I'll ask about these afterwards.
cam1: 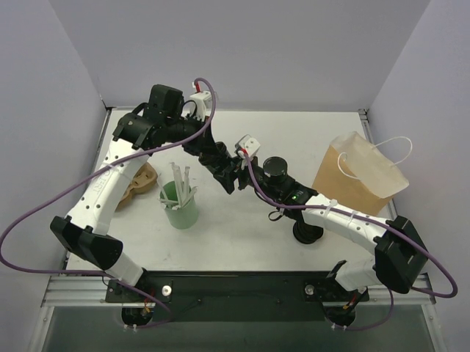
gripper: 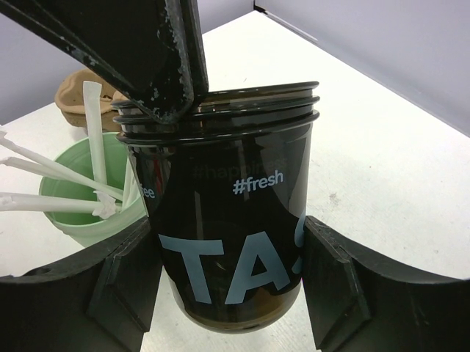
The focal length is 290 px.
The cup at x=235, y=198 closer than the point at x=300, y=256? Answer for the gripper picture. Yes.
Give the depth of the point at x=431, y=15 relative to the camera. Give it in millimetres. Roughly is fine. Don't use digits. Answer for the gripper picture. Four hundred fifty millimetres.
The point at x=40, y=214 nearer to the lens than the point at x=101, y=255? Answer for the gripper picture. No.
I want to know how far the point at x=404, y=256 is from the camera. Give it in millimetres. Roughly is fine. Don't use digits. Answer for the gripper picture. Three hundred sixty-four millimetres.
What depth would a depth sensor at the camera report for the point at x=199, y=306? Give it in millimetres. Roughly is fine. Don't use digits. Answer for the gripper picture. One hundred seventeen millimetres.
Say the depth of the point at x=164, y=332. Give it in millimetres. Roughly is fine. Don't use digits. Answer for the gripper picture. Three hundred twenty-six millimetres.
